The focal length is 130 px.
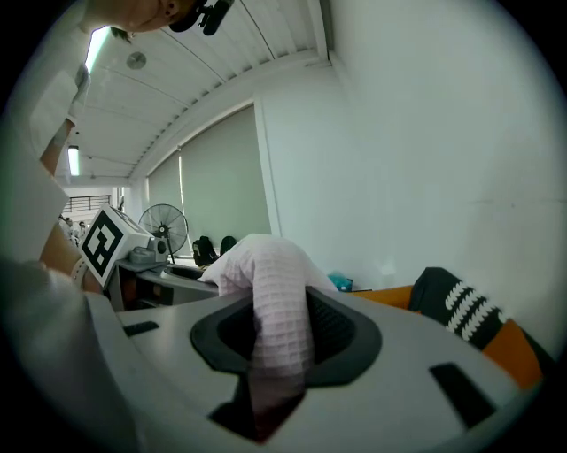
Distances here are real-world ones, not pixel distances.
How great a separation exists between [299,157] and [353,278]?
1.276 m

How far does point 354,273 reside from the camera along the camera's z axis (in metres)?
1.154

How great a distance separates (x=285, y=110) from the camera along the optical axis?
3.869ft

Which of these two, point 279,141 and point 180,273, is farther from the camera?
point 279,141

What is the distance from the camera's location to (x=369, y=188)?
3.405ft

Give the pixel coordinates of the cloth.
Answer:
[276, 305]

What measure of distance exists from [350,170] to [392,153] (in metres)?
0.416

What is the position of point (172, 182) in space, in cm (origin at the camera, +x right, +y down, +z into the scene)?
(-225.4, -81.0, 213.4)

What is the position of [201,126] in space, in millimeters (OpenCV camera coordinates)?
(-1376, -1582, 1695)

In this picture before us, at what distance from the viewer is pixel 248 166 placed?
157.8cm

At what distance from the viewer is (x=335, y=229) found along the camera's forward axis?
3.863ft

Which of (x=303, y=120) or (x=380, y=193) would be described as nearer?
(x=380, y=193)

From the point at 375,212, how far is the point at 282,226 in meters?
0.879

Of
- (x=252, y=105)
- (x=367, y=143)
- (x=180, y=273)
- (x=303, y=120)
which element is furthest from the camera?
(x=252, y=105)

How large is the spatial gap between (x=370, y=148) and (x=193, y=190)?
97.85 inches

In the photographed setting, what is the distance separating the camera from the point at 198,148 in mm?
1827

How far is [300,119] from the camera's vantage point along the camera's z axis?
114.8 centimetres

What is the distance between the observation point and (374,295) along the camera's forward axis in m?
0.499
